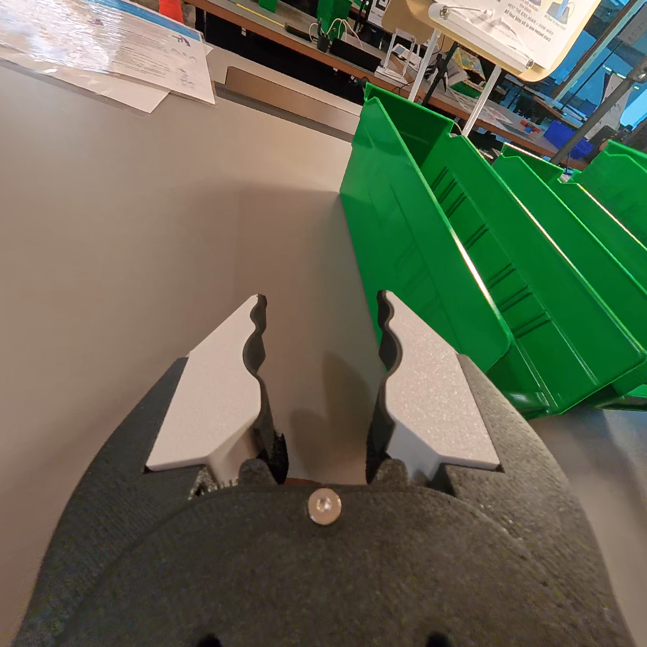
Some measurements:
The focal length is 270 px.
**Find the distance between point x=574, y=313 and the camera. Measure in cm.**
17.0 centimetres

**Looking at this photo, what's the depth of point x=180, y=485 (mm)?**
57 millimetres

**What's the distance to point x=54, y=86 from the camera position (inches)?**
10.1 inches

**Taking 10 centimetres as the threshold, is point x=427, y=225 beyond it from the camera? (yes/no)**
Yes

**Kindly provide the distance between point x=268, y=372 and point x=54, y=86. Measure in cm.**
34.5 centimetres

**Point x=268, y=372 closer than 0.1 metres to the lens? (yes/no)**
No

